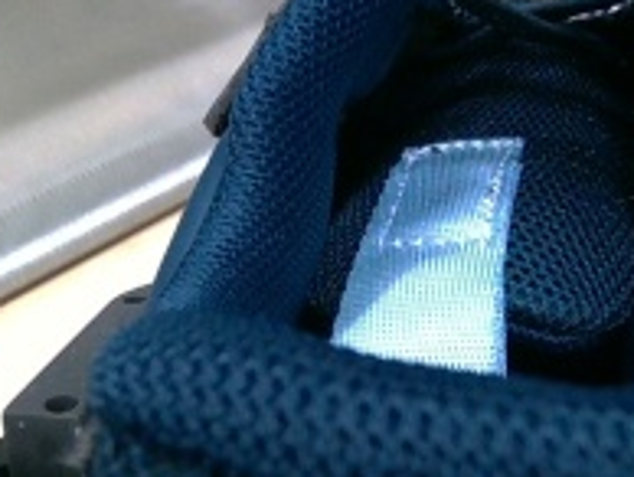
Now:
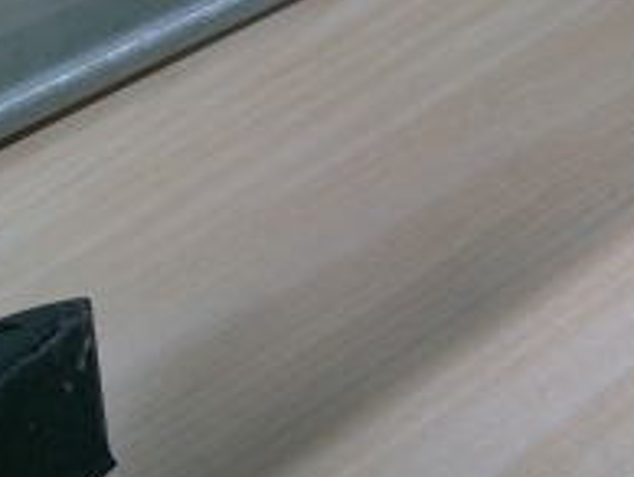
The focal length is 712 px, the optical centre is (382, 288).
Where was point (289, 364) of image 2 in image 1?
out of view
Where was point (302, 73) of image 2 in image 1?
hidden
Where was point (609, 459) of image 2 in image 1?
out of view
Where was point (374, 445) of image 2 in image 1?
out of view
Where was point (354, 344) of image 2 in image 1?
out of view
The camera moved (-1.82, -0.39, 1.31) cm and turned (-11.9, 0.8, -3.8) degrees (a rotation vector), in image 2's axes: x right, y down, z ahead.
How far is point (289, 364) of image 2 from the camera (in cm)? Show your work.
Match in image 1: out of view, so can't triangulate
Depth ~ 15.0 cm
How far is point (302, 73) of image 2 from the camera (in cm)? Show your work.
Match in image 1: hidden, so can't triangulate
Depth ~ 18.6 cm
